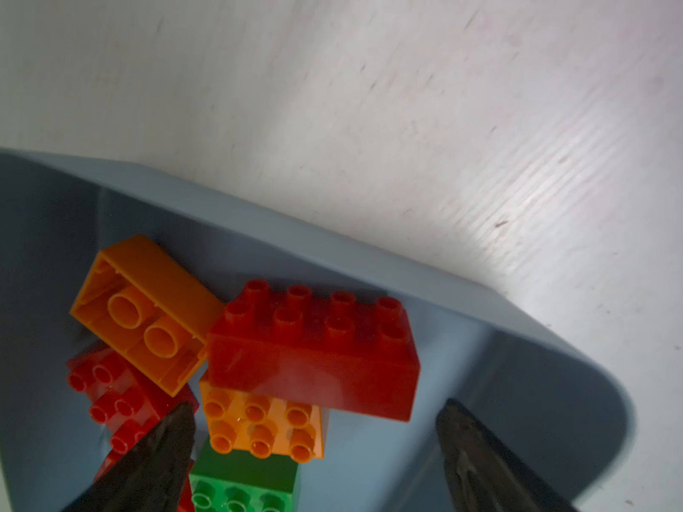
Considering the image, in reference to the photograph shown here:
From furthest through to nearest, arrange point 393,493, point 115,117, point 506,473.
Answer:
point 393,493
point 115,117
point 506,473

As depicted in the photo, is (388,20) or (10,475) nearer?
(388,20)

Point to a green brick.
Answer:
(241,483)

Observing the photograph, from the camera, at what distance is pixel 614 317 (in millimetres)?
108

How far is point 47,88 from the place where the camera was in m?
0.10

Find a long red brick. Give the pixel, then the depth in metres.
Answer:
(313, 355), 0.088 metres

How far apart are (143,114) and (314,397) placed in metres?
0.11

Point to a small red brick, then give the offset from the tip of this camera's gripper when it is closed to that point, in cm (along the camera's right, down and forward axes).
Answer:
(113, 395), offset (-9.1, 0.7, 2.1)

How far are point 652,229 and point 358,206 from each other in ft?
0.30

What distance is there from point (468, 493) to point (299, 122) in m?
0.12

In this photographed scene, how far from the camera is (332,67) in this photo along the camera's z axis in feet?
0.28

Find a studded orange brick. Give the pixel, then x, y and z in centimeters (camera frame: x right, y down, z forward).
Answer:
(264, 425), at (-3.0, 6.2, 11.1)

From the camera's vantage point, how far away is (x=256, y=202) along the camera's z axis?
0.10 metres

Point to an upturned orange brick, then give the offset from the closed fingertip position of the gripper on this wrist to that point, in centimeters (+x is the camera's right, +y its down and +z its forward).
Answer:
(145,310), offset (-6.2, -3.1, 0.1)

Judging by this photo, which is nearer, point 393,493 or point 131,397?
point 131,397

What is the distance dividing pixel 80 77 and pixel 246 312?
97 millimetres

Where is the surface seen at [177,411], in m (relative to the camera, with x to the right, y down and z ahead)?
(-0.050, 0.044, 0.084)

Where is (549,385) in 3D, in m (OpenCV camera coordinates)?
(0.064, 0.038, 0.096)

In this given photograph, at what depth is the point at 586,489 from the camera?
0.08m

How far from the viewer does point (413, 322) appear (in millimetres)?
116

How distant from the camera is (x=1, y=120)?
0.10 metres

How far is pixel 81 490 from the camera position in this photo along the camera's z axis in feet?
0.54
